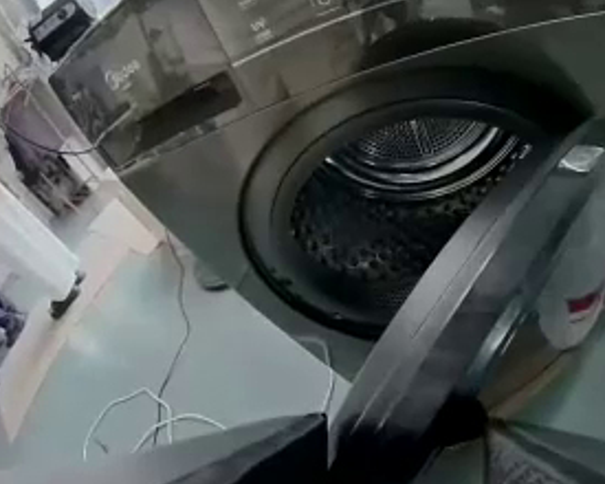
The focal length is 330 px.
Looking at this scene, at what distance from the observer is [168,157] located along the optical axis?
1.181 ft

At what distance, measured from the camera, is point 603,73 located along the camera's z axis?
19.3 cm

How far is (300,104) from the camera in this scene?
0.941ft

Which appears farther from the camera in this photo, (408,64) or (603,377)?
(603,377)

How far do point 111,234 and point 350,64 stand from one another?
2567mm

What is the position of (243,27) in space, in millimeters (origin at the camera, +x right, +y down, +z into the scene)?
(-54, -167, 246)

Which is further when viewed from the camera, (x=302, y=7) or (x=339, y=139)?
(x=339, y=139)

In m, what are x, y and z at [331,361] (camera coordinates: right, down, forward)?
(0.053, 0.252, 0.679)

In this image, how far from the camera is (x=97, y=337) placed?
1.653m

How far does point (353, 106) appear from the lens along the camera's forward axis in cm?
27.9

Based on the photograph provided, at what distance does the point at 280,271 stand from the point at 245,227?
0.309ft

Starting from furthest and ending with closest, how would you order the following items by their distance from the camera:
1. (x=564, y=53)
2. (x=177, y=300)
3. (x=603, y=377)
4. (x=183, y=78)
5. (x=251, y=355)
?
(x=177, y=300) → (x=251, y=355) → (x=603, y=377) → (x=183, y=78) → (x=564, y=53)

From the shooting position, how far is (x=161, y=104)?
0.317m

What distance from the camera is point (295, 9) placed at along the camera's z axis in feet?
0.746

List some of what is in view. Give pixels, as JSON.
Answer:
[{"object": "door", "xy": [471, 280]}]

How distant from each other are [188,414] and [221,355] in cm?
22.6

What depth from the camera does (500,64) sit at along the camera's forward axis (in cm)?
21.9

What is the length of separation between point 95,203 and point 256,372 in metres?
2.272
